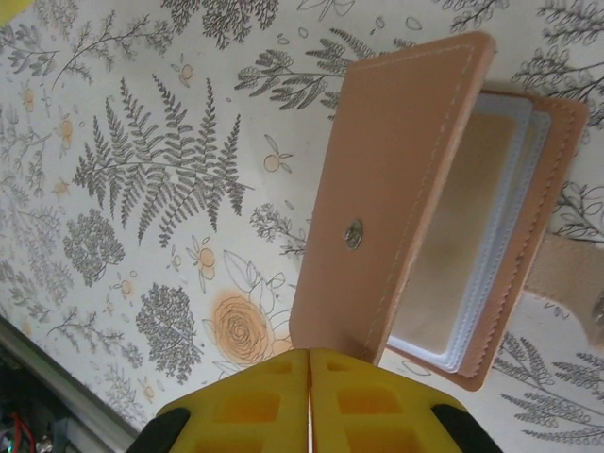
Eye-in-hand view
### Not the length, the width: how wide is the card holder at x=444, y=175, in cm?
Approx. 7.8 cm.

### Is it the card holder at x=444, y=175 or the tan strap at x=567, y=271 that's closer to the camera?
The card holder.

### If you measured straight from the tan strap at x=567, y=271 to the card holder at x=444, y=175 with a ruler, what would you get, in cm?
Approx. 7.7 cm.

